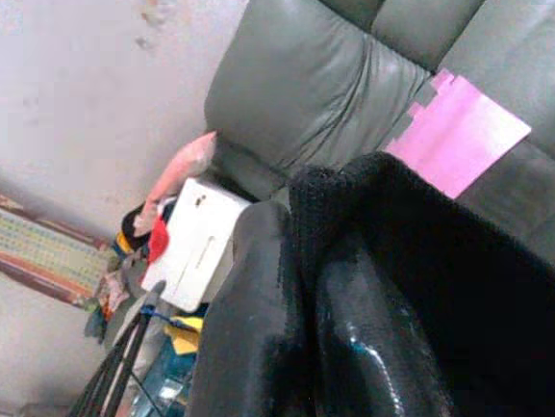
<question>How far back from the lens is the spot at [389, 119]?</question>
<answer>About 41.9 inches.</answer>
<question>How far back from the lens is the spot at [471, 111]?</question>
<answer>About 30.7 inches.</answer>
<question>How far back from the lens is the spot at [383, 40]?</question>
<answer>About 40.0 inches.</answer>
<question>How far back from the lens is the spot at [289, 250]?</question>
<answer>About 2.6 inches.</answer>
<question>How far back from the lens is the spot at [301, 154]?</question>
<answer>About 47.0 inches.</answer>
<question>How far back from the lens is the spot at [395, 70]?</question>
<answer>About 39.8 inches.</answer>
